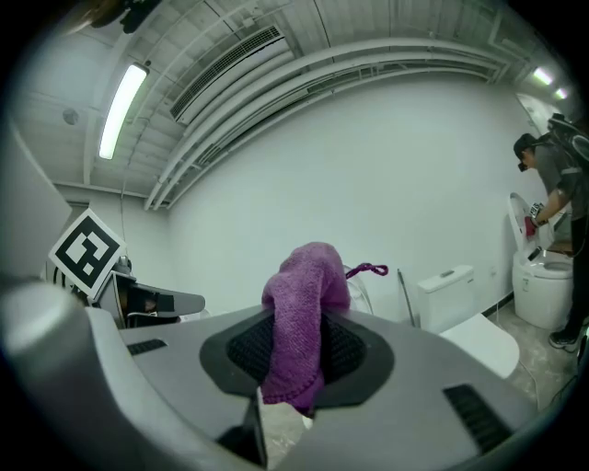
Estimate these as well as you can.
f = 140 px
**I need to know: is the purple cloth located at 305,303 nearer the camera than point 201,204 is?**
yep

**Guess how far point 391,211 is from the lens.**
3.2 ft

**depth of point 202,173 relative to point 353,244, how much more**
2.3 ft

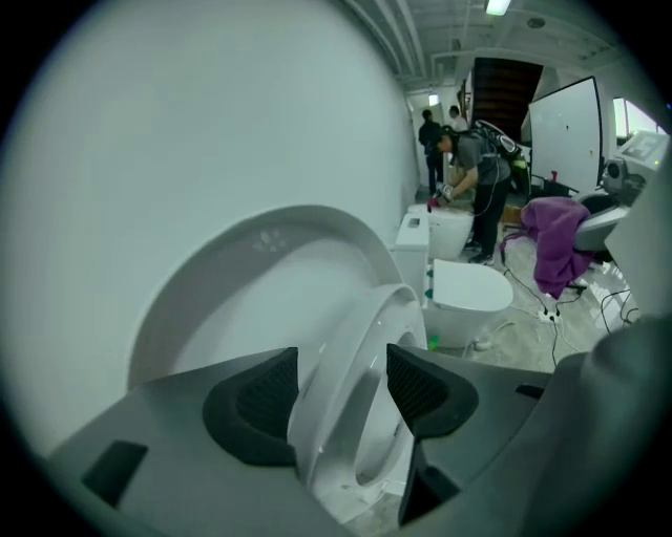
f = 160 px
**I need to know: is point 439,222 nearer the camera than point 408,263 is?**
nope

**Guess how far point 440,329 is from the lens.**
2.5 ft

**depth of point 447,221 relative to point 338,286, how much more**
3.8 ft

